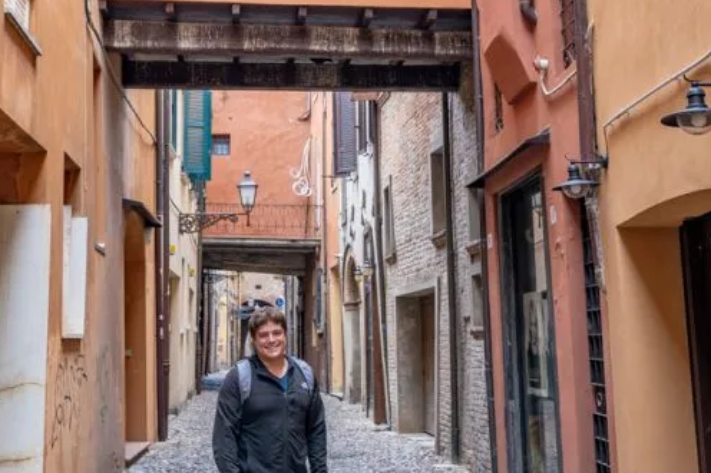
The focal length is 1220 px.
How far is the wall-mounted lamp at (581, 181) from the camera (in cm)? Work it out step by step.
Endpoints: (554, 188), (597, 188)
Actual size ≈ 26.5 cm
Size in pixels = 597 - 554 = 43 px
Distance from the camera = focal length × actual size / size in pixels = 1220 × 26.5 / 43 = 751.9 cm
